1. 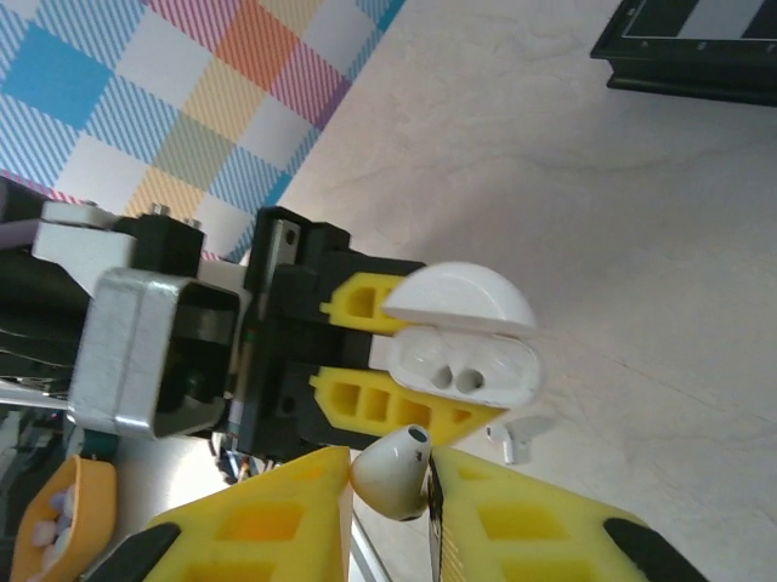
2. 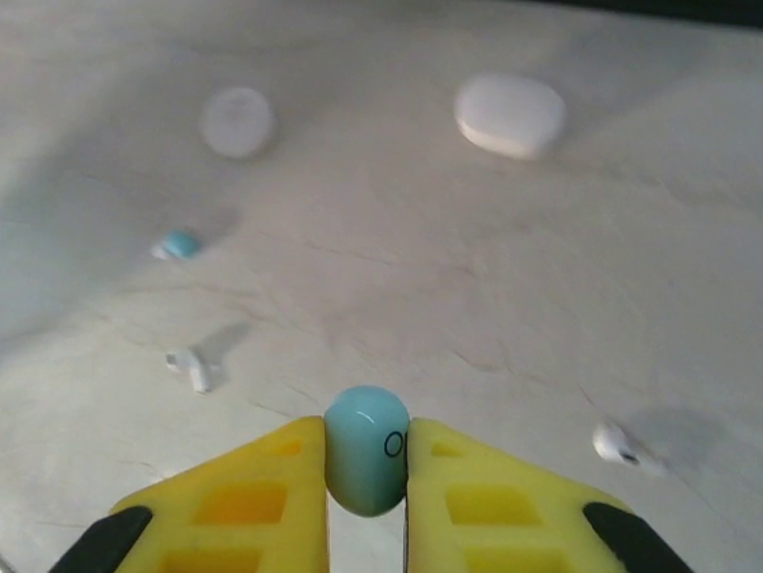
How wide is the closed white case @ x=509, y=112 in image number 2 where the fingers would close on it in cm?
Approximately 6.0 cm.
